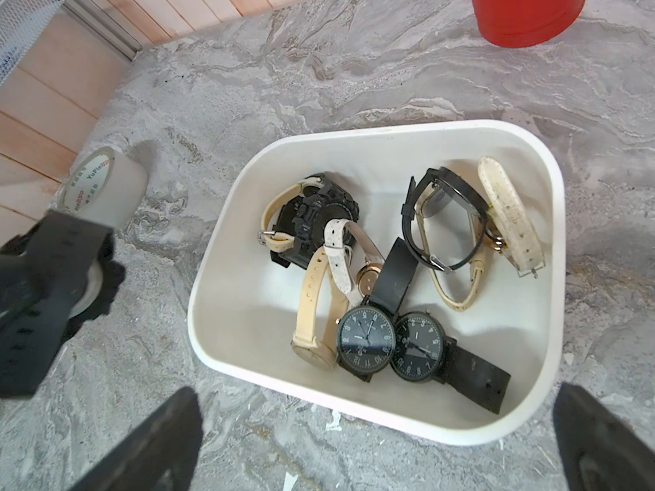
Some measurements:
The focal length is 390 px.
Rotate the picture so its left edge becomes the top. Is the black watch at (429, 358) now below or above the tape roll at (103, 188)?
Below.

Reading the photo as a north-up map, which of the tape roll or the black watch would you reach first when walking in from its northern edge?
The tape roll.

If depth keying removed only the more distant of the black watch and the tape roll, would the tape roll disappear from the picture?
Yes.

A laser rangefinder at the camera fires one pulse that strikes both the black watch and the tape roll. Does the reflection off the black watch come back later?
No.

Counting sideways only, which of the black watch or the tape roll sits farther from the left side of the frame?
The black watch.

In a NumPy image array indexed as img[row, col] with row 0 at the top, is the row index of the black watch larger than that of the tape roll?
Yes.

